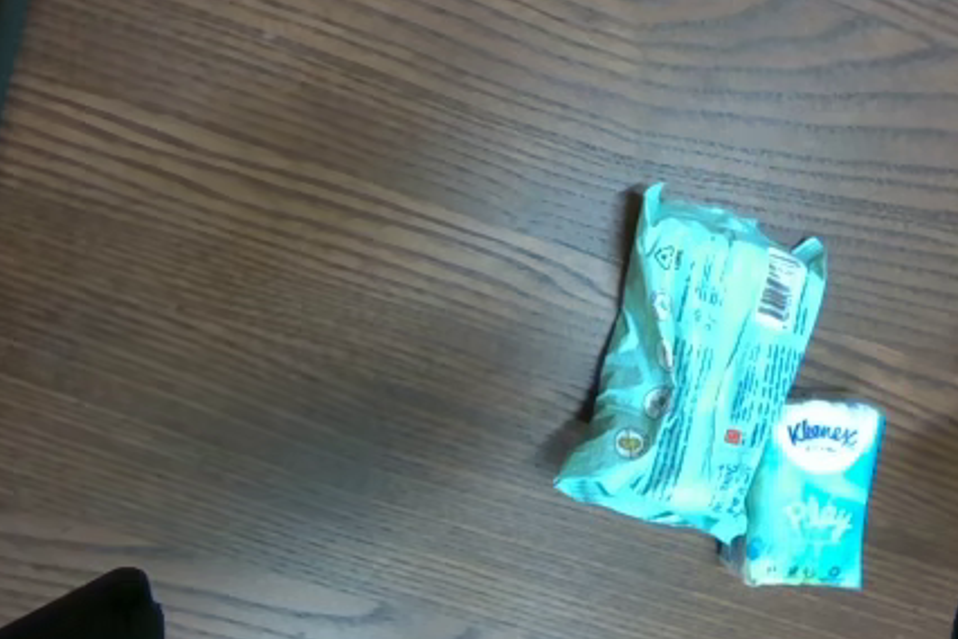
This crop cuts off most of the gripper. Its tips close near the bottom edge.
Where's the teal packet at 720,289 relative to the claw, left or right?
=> right
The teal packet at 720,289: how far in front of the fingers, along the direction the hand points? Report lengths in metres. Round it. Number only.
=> 0.18
